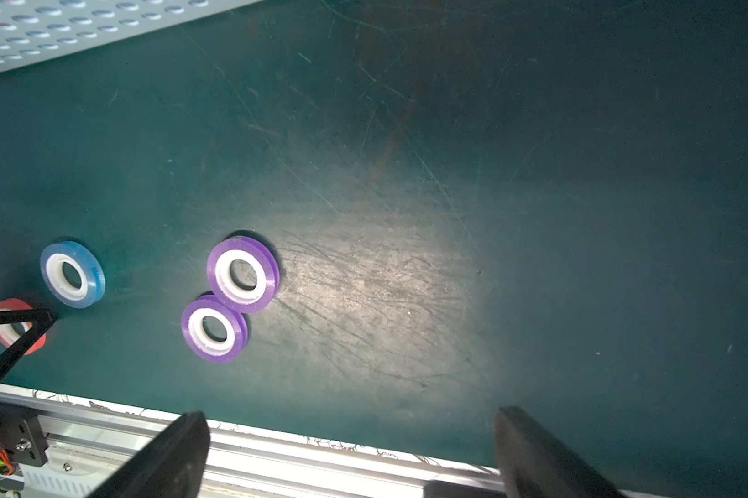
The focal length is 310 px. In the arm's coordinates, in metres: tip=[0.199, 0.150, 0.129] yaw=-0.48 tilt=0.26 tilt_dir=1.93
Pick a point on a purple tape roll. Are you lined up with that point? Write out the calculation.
Purple tape roll: at (240, 247)
Spot straight below the gripper: (381, 288)
Offset right in the image ≈ -0.099 m
Offset up in the image ≈ 0.023 m
Image right, in the arm's axes = (cos(yaw), sin(yaw)) = (cos(-0.48), sin(-0.48)) = (0.887, -0.462)
Image up, in the arm's axes = (-sin(yaw), cos(yaw)) = (0.462, 0.887)
Move = offset right × image right + offset up × image up = -0.099 × (0.887, -0.462) + 0.023 × (0.462, 0.887) = (-0.077, 0.066) m
New position = tip + move = (0.199, 0.150) + (-0.077, 0.066) = (0.122, 0.216) m
Length of the move = √((-0.077)² + 0.066²) = 0.101 m
Lined up (within 0.02 m)? 0.101 ≥ 0.02, so no
